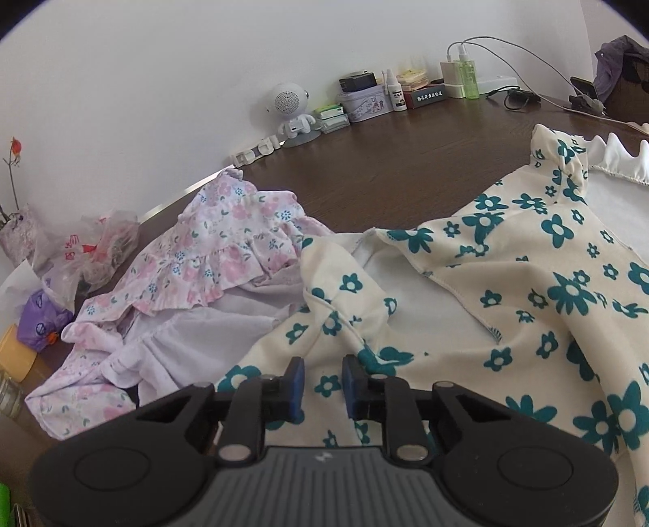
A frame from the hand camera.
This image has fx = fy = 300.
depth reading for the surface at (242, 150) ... 561 mm.
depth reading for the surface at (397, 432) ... 68 mm.
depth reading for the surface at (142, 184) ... 550 mm.
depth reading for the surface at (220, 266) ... 250 mm.
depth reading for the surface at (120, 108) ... 427 mm.
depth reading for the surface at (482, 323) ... 153 mm.
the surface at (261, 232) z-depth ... 268 mm.
